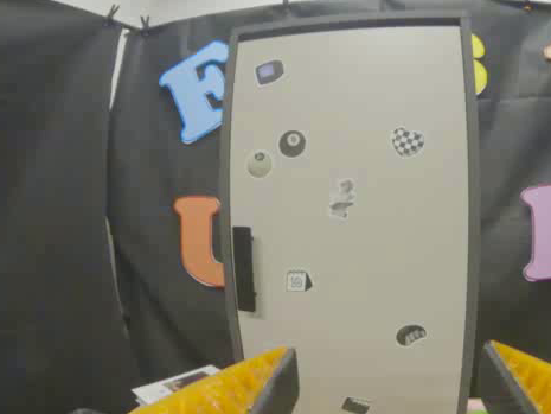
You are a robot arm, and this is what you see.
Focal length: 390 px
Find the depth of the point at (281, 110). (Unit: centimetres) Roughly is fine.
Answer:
About 57 centimetres.
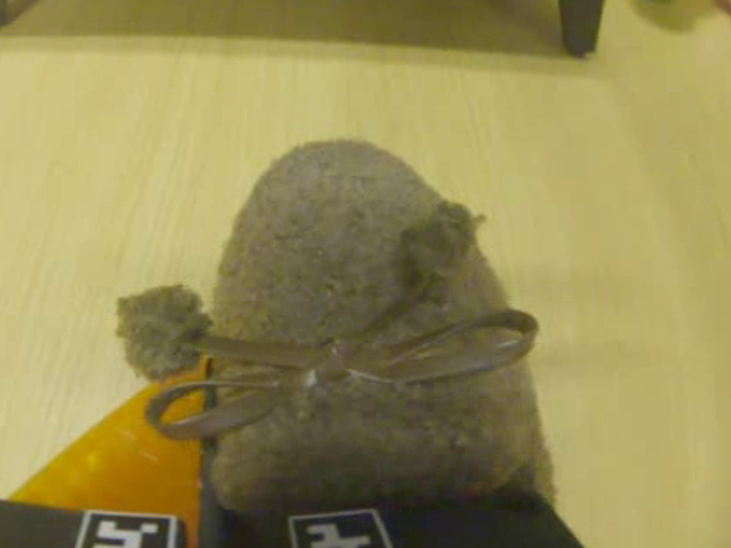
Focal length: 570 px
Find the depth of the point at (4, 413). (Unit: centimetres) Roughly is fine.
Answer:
About 15 centimetres.
